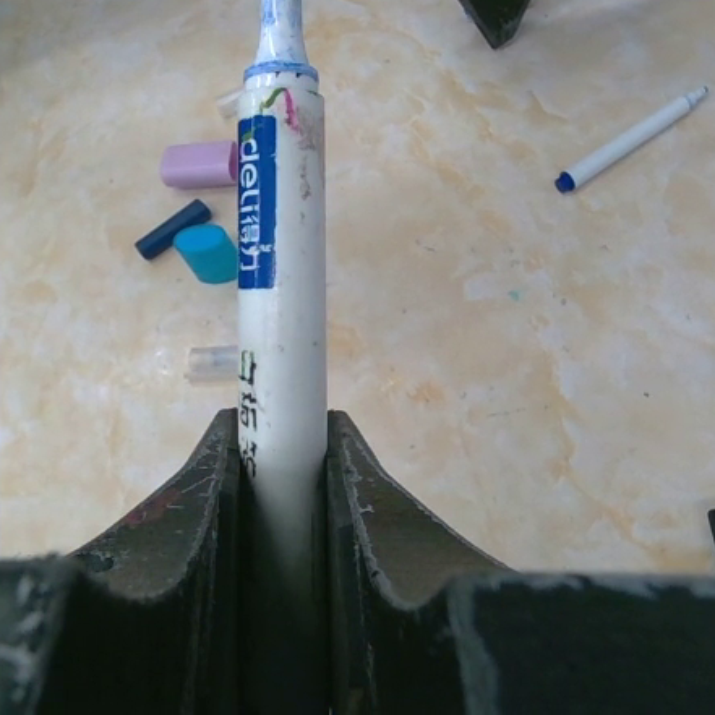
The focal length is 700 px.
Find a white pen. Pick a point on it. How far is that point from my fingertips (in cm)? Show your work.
Where the fingertips would meet: pixel (291, 428), depth ~ 14.9 cm
White pen: pixel (646, 130), depth ~ 32.2 cm
Forward = object depth - fingertip depth = 32.2 - 14.9 = 17.3 cm
Right of the fingertips ~ 15.9 cm
Down from the fingertips ~ -11.3 cm
Total distance = sqrt(forward**2 + right**2 + down**2) = sqrt(17.3**2 + 15.9**2 + (-11.3)**2) = 26.1 cm
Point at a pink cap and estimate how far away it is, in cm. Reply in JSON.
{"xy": [201, 162], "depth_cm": 35.9}
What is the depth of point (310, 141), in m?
0.11
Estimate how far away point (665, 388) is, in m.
0.28
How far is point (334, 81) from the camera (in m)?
0.39
